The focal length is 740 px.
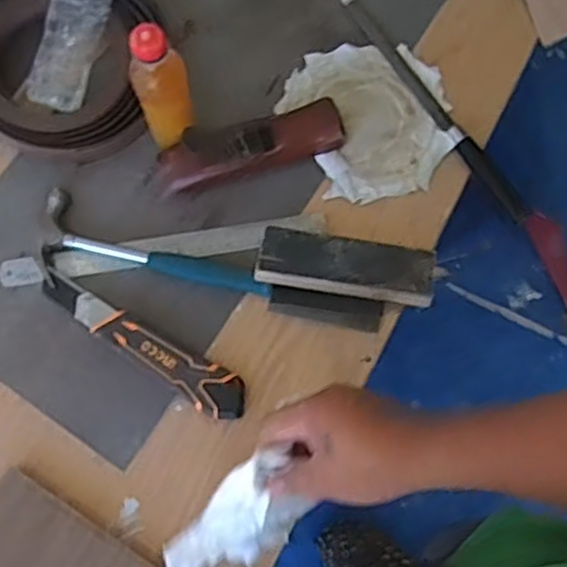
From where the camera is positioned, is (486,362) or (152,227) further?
(486,362)

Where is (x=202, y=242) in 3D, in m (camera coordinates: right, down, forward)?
(-0.083, -0.043, 0.765)

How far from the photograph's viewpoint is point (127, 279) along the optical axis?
29.54 inches

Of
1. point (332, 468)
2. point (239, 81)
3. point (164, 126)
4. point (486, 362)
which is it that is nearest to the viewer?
point (332, 468)

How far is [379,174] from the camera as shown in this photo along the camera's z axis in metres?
0.775

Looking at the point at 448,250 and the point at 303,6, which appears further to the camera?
the point at 448,250

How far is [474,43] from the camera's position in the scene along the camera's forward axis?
0.813 m

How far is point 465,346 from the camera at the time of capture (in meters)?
1.337

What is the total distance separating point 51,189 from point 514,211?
0.482 m

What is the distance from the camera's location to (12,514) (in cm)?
67.5

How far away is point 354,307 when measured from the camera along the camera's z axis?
2.379 ft

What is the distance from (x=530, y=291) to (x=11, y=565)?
39.41 inches

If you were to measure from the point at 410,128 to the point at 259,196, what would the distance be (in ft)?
0.582

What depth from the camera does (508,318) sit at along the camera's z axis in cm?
134.0

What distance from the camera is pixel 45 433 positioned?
71.9 cm

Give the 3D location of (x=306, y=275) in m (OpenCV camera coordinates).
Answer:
(0.022, -0.008, 0.718)

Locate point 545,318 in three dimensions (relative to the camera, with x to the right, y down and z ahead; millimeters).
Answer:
(485, 64, 1344)

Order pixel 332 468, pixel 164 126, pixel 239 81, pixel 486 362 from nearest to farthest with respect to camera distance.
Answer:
pixel 332 468
pixel 164 126
pixel 239 81
pixel 486 362

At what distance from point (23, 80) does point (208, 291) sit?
0.973 ft

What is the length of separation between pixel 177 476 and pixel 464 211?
0.829 m

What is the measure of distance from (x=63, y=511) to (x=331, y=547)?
65.1 cm

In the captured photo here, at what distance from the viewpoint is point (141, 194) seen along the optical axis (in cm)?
77.6

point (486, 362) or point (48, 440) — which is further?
point (486, 362)
